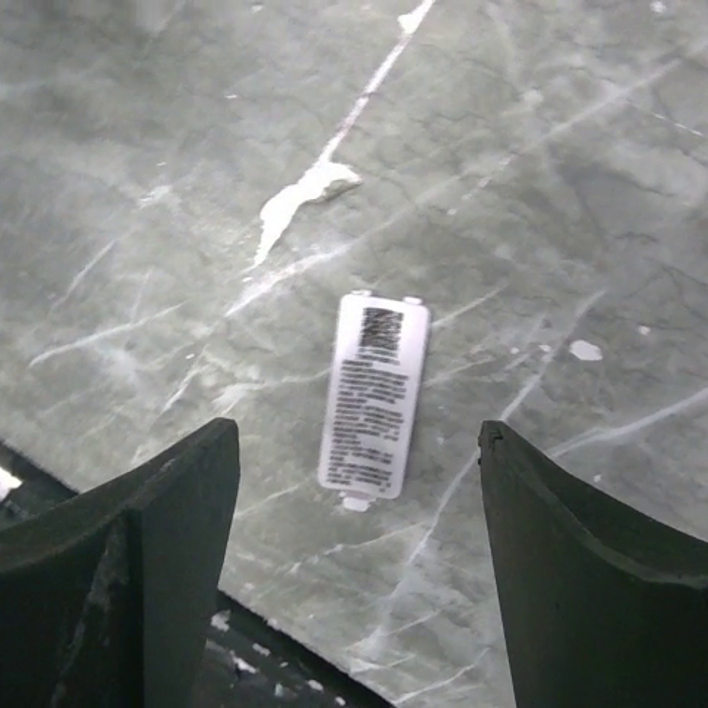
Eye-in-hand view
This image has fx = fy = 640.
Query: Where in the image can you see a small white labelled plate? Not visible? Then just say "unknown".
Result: (x=375, y=396)
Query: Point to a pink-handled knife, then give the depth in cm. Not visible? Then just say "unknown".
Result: unknown
